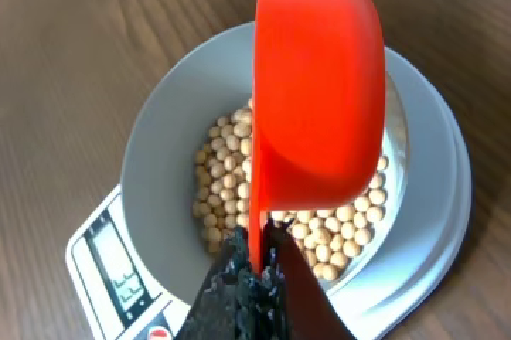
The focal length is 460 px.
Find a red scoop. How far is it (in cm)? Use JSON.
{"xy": [320, 44], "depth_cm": 9.2}
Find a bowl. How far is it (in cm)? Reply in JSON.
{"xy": [203, 89], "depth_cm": 22.2}
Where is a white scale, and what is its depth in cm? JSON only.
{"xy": [133, 313], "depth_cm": 24.4}
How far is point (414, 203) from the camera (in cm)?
18.5
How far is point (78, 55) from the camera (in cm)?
38.4
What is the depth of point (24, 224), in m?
0.331
